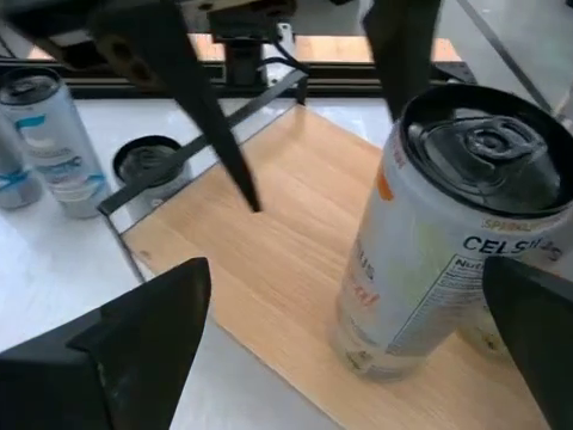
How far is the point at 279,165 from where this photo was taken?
31.4cm

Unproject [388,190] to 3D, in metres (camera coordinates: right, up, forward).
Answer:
(0.033, 0.008, 0.123)

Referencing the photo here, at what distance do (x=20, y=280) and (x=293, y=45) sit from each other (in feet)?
1.75

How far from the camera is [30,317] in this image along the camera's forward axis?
38.4 cm

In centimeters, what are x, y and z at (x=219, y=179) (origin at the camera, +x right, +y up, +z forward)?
(-5.1, 2.7, 30.2)

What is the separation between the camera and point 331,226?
0.28 m

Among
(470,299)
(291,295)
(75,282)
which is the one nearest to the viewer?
(470,299)

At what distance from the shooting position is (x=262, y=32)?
0.53 meters

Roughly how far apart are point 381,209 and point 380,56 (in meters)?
0.08

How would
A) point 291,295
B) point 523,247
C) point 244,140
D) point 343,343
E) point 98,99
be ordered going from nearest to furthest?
point 523,247, point 343,343, point 291,295, point 244,140, point 98,99

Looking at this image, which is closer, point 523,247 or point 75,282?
point 523,247

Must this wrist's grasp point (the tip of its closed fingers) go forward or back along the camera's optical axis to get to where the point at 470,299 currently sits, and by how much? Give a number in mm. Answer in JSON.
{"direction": "forward", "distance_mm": 29}

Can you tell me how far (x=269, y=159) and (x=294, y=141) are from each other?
1.20 inches

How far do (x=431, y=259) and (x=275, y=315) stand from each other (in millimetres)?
136

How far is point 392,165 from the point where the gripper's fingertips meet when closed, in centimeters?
3.8

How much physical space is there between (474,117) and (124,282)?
0.38m

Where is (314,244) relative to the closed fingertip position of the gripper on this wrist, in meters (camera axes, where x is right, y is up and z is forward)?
(0.003, -0.002, 0.162)

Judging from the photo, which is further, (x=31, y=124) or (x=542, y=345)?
(x=31, y=124)

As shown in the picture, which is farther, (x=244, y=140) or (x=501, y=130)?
(x=244, y=140)

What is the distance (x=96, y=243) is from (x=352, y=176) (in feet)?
0.97

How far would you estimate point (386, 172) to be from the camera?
123 mm

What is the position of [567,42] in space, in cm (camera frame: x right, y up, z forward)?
(186.3, 114.3, 242.6)

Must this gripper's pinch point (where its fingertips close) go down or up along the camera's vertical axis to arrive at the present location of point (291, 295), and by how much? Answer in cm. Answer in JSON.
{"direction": "down", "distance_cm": 3.3}

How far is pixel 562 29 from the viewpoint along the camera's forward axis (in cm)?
252.6

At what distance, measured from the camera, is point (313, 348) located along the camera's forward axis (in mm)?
227

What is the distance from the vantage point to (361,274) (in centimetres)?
16.0

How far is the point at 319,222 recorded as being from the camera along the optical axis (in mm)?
282
